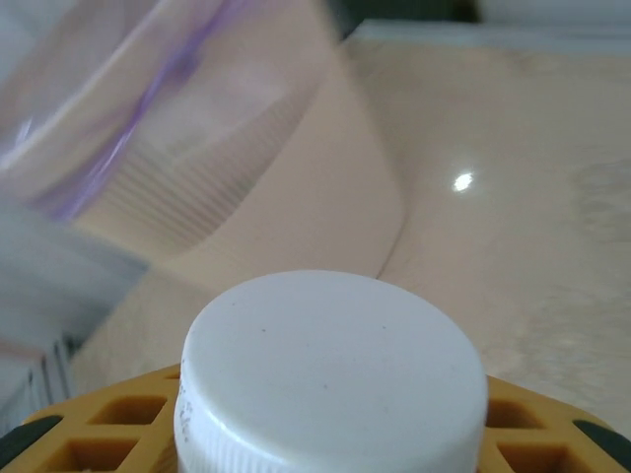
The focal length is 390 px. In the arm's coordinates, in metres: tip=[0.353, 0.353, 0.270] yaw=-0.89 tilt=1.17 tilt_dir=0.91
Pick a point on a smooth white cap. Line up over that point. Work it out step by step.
Smooth white cap: at (325, 371)
Where the gripper would land: (485, 472)
Error right in the picture ≈ 0.023 m (measured in the arm's xy plane; from this camera angle, the point appears left of the landing spot)
Error up in the picture ≈ -0.013 m (measured in the arm's xy plane; from this camera angle, the point appears above the landing spot)
Picture right, in the arm's axes = (cos(yaw), sin(yaw)) = (cos(-0.89), sin(-0.89)) = (0.629, -0.777)
Picture up, in the arm's axes = (-sin(yaw), cos(yaw)) = (0.777, 0.629)
Move = error right · picture right + error up · picture up = 0.023 · (0.629, -0.777) + (-0.013) · (0.777, 0.629) = (0.004, -0.026) m
Target = tip + move = (0.353, 0.353) + (0.004, -0.026) = (0.357, 0.327) m
Length of the move = √(0.004² + (-0.026)²) = 0.026 m
Lined up to begin with (within 0.02 m)? 0.026 ≥ 0.02, so no
